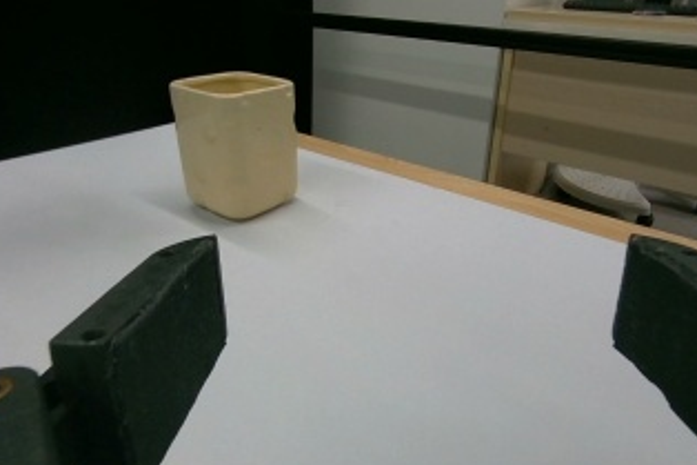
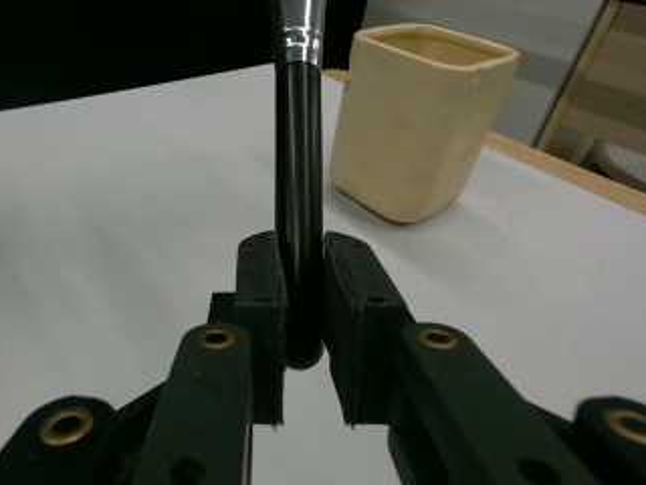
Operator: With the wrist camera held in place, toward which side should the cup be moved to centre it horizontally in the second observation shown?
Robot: Left
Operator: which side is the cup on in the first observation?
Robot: Left
